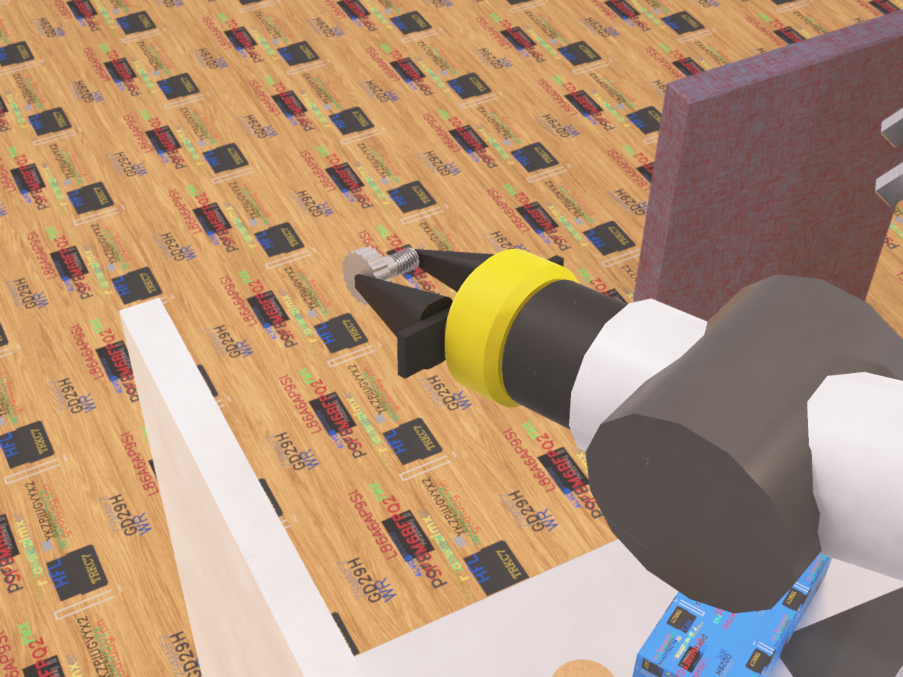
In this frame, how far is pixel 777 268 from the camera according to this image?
7.215 feet

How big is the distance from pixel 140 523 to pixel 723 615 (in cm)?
140.4

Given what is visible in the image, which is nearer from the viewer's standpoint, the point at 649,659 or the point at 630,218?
the point at 649,659

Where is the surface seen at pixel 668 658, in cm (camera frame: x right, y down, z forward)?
(14.3, 21.1, 87.8)

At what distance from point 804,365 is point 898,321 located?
2070 millimetres

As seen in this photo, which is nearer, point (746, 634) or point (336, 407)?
point (746, 634)

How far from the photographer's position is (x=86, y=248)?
101.68 inches

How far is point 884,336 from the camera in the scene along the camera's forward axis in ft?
1.78

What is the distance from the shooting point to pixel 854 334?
53.8cm

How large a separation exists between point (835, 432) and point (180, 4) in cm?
293.7

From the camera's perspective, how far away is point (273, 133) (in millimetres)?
2849

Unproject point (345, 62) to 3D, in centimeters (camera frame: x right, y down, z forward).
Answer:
(-24.3, -62.8, 304.0)

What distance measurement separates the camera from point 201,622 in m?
0.77

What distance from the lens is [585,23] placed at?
3.17m

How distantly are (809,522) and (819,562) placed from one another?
457 mm

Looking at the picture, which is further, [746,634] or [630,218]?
[630,218]

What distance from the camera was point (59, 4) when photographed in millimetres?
3196

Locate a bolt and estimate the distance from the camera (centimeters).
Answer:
(376, 266), 67.2 centimeters
